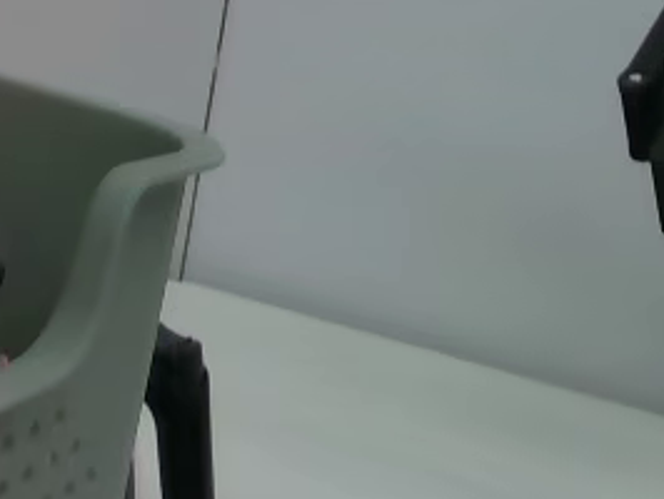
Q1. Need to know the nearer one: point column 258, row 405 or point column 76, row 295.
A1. point column 76, row 295

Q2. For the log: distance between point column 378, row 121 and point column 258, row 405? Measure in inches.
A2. 9.0

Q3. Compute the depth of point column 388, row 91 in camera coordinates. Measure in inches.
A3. 35.9

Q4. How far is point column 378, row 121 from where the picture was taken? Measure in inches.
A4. 36.0

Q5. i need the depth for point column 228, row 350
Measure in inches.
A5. 32.9

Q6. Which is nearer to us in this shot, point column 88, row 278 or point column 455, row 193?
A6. point column 88, row 278

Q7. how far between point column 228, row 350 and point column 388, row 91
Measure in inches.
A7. 7.5

